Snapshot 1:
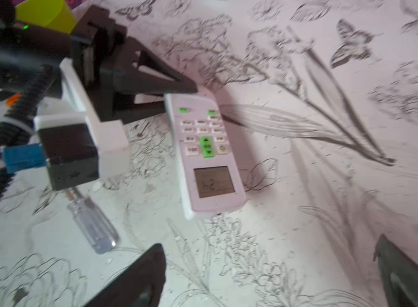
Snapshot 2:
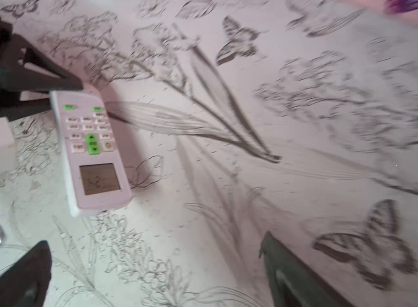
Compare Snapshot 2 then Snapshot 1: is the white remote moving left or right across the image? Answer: right
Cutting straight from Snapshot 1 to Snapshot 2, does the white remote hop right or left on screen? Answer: left
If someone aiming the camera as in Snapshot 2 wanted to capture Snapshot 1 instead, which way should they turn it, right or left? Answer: left
